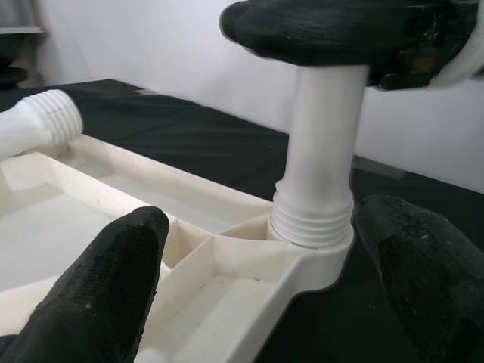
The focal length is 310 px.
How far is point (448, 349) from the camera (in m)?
0.06
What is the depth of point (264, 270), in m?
0.21
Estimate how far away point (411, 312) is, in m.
0.07
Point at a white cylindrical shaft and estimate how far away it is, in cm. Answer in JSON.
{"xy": [313, 197], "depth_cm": 19.4}
